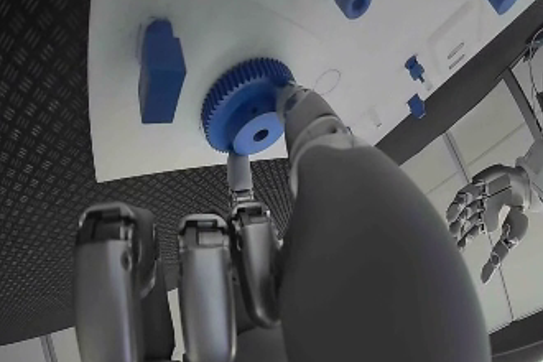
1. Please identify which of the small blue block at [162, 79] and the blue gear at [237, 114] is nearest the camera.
small blue block
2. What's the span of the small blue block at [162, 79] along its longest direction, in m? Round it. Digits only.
0.03
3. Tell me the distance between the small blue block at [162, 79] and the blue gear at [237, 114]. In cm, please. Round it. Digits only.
6
